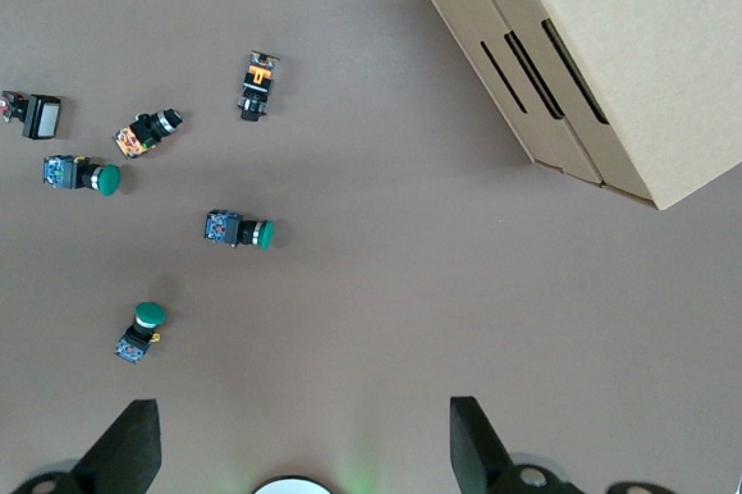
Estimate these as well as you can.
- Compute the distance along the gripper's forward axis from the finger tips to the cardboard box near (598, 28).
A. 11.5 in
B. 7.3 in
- B. 7.3 in
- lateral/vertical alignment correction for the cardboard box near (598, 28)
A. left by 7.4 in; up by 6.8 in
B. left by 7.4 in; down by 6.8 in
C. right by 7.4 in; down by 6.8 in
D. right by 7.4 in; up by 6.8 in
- D. right by 7.4 in; up by 6.8 in
